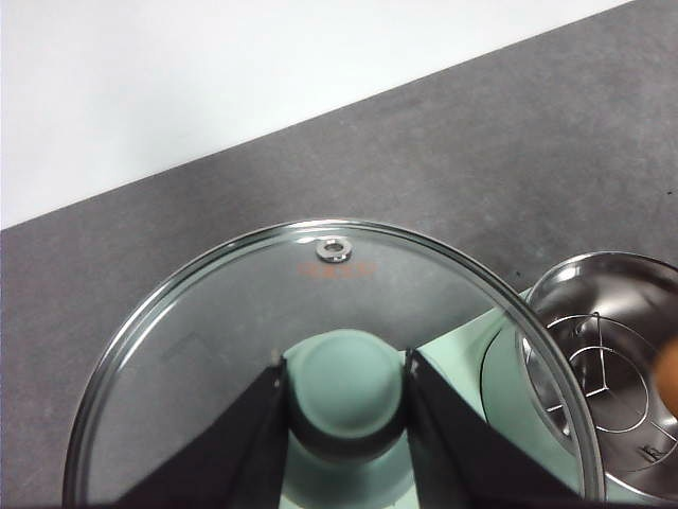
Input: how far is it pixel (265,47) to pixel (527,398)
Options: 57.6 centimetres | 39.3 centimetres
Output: 39.3 centimetres
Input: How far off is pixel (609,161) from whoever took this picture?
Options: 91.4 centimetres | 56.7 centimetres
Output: 56.7 centimetres
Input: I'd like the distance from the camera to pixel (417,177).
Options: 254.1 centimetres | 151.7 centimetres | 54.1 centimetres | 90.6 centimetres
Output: 54.1 centimetres
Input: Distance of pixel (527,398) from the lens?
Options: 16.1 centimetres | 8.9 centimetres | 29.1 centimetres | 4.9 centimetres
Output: 29.1 centimetres
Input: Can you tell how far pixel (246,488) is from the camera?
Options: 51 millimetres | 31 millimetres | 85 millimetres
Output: 85 millimetres
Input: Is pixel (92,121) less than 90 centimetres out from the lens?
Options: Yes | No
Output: Yes
